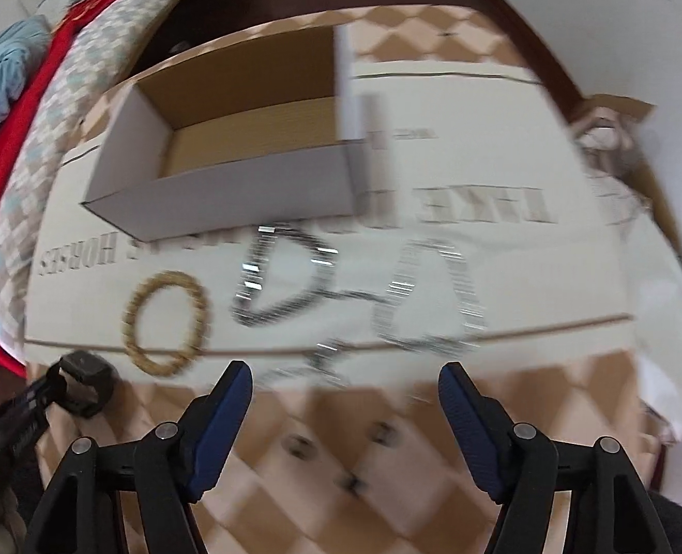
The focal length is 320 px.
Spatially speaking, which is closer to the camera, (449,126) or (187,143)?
(449,126)

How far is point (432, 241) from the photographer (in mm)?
192

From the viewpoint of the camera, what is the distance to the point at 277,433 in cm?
17.1

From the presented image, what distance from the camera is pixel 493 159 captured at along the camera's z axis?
0.666 ft

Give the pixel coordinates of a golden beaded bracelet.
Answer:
[165,331]

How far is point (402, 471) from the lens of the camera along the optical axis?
0.517ft

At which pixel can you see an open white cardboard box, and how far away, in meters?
(223,191), 0.167 meters

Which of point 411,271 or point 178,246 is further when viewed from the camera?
point 178,246

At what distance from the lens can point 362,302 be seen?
187mm

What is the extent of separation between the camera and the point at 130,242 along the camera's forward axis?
0.729 ft

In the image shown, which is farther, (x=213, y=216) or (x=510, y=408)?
(x=213, y=216)

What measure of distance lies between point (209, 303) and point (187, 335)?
0.088ft

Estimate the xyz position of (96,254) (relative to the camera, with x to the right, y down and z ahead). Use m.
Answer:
(-0.220, -0.022, 0.225)

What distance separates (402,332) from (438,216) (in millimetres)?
77

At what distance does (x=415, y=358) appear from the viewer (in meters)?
0.174

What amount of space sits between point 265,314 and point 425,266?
0.333 ft

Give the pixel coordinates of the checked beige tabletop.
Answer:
(294, 510)

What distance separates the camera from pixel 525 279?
17.8cm

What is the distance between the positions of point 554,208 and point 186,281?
0.267 m

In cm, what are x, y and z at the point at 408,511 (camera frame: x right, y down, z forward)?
(4.0, 13.9, 14.9)
